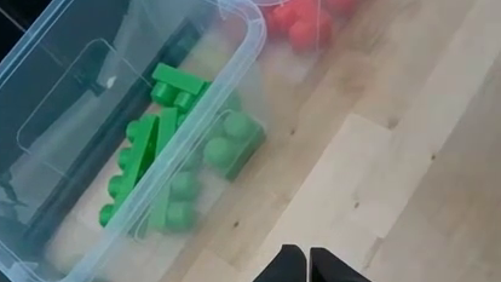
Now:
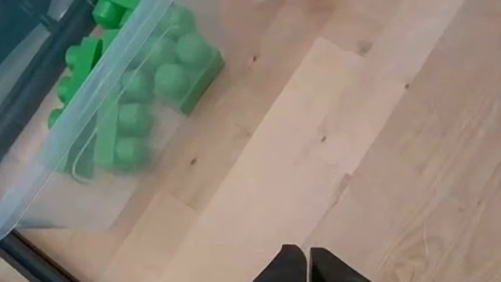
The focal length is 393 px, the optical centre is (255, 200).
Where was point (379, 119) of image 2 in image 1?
[408, 187]
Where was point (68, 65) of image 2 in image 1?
[127, 137]
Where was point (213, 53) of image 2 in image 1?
[256, 128]
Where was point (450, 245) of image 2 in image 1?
out of view
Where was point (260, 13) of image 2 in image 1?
[297, 93]
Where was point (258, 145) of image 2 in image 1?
[295, 210]
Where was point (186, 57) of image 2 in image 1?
[233, 131]
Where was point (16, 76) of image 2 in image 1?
[83, 147]
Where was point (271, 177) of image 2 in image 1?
[308, 239]
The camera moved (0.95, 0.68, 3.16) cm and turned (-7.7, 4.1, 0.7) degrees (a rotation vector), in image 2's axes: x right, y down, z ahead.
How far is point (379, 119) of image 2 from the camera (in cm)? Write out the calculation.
Match in image 1: (408, 187)
Lens distortion: small
Without the rotation = (408, 187) rotated by (7.7, -4.1, -0.7) degrees = (378, 133)
Disparity in y = 133 - 119 = 14 px
Pixels from centre = 133 - 200 = -67 px
Depth = (focal length * move down - pixels from centre * move ahead) / disparity = (393 * 0.68 - (-67) * 3.16) / 14 = (267.24 - (-211.72)) / 14 = 478.96 / 14 = 34.2 cm
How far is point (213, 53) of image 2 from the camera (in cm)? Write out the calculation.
Match in image 1: (256, 128)
Lens distortion: small
Without the rotation = (256, 128) rotated by (7.7, -4.1, -0.7) degrees = (226, 72)
Disparity in y = 72 - 53 = 19 px
Pixels from centre = 72 - 200 = -128 px
Depth = (focal length * move down - pixels from centre * move ahead) / disparity = (393 * 0.68 - (-128) * 3.16) / 19 = (267.24 - (-404.48)) / 19 = 671.72 / 19 = 35.4 cm
